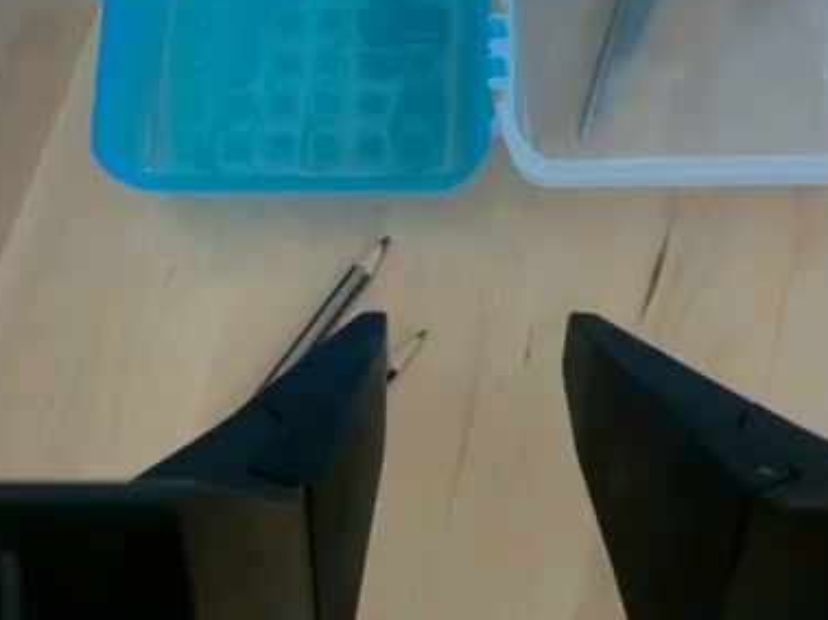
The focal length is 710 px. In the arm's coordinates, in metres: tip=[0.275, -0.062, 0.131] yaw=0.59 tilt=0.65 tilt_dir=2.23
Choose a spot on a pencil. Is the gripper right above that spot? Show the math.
Pencil: pixel (357, 278)
Spot straight below the gripper: (462, 407)
Offset right in the image ≈ -0.037 m
Offset up in the image ≈ 0.046 m
Image right, in the arm's axes = (cos(yaw), sin(yaw)) = (cos(0.59), sin(0.59)) = (0.831, 0.556)
Image up, in the arm's axes = (-sin(yaw), cos(yaw)) = (-0.556, 0.831)
Move = offset right × image right + offset up × image up = -0.037 × (0.831, 0.556) + 0.046 × (-0.556, 0.831) = (-0.056, 0.018) m
New position = tip + move = (0.275, -0.062) + (-0.056, 0.018) = (0.219, -0.044) m
Length of the move = √((-0.056)² + 0.018²) = 0.059 m
Lined up (within 0.02 m)? 0.059 ≥ 0.02, so no
